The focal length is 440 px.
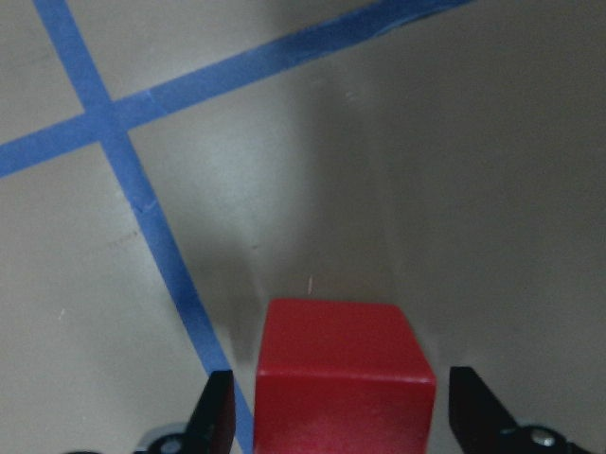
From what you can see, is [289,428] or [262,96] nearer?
[289,428]

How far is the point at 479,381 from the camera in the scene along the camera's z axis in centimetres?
12.8

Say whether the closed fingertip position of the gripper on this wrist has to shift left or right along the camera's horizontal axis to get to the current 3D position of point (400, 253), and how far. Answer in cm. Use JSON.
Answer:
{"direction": "right", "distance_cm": 2.3}

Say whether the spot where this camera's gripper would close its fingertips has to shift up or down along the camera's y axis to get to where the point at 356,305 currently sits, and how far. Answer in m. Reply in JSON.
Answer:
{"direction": "up", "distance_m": 0.029}

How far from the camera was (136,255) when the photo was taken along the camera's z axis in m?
0.161

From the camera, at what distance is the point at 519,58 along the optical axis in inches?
5.72

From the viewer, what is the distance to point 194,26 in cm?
14.1

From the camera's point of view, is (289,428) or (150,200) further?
(150,200)

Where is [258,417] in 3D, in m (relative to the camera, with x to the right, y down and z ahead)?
(-0.013, 0.052, 0.122)

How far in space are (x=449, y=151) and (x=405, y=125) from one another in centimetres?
1.8

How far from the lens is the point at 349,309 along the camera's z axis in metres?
0.160

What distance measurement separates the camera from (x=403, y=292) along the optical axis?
16.6 cm

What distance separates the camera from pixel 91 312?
6.57 inches

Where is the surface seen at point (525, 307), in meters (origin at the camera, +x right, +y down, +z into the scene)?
(0.085, 0.030, 0.169)

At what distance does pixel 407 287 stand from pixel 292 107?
0.257 feet

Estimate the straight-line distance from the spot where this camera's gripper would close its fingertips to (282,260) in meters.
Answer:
0.050

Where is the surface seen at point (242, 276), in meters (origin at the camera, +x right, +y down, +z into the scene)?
(-0.023, 0.018, 0.164)

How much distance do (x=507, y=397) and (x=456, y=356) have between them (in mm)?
30

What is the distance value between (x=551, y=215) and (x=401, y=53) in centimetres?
8.0

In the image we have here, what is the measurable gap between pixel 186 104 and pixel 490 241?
0.119 m

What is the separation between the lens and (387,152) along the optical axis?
153 millimetres

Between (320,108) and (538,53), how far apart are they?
0.074 metres

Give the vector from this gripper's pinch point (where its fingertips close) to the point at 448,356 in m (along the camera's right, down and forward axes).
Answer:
(0.044, -0.007, 0.013)

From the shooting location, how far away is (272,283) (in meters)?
0.165
